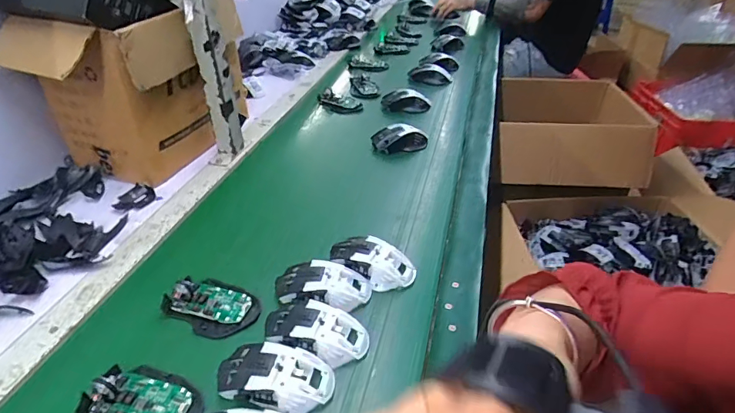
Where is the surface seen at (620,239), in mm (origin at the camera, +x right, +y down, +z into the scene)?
(661, 86, 1135)

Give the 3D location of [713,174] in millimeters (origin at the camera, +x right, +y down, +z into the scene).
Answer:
(1163, -107, 1457)

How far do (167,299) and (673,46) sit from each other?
100.87 inches

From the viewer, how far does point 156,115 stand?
0.705 metres

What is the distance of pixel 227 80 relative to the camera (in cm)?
75.6

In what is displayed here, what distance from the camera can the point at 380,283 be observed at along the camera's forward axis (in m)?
0.551

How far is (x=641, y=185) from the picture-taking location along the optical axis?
4.120 ft

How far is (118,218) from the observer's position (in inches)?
26.42

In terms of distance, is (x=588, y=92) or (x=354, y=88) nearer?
(x=354, y=88)

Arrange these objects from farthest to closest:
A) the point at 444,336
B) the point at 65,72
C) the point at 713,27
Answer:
the point at 713,27 → the point at 65,72 → the point at 444,336

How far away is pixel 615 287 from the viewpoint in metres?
0.359

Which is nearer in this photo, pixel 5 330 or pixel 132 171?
pixel 5 330

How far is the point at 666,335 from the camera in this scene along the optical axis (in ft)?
0.994

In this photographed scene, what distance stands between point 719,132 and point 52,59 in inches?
91.02

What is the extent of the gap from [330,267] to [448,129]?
0.511 metres

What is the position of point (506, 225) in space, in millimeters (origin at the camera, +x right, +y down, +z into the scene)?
(403, 55, 1258)

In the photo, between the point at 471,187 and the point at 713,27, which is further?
the point at 713,27

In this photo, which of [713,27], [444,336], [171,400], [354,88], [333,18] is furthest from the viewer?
[713,27]

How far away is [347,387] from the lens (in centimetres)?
44.1

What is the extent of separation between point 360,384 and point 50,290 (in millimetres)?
414

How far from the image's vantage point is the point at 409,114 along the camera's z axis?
96.9 cm

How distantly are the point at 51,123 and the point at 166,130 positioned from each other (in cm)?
19.7

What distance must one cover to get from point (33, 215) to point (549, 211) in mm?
1239
